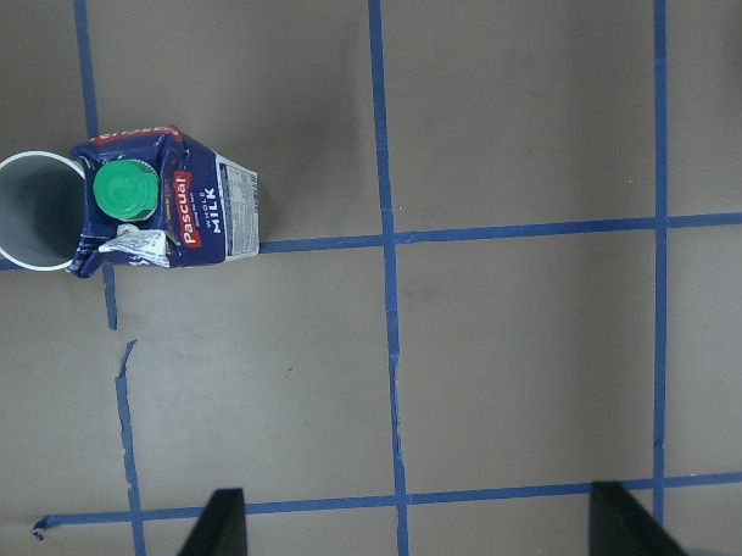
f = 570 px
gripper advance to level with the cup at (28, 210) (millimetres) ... 290
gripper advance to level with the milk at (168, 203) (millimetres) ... 154
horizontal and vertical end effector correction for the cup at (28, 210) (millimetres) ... left: 279 and up: 90
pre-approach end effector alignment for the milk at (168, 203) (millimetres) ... left: 121 and up: 89
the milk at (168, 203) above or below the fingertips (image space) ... above
